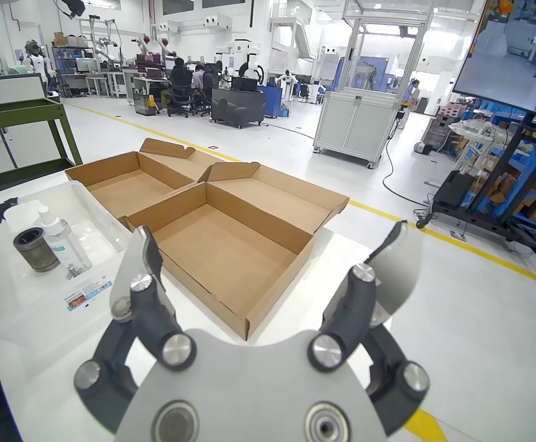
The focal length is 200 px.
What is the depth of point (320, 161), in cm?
275.1
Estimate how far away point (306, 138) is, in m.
3.643
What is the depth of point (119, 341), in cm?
7.3
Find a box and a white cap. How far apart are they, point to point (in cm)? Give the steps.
Box: pixel (235, 240), depth ≈ 46.6 cm
White cap: pixel (52, 226), depth ≈ 30.0 cm
Difference in the image plane ≈ 27.3 cm
Depth difference = 46.6 - 30.0 = 16.6 cm
Distance = √(difference in the image plane² + depth difference²) = √(27.3² + 16.6²) = 32.0 cm
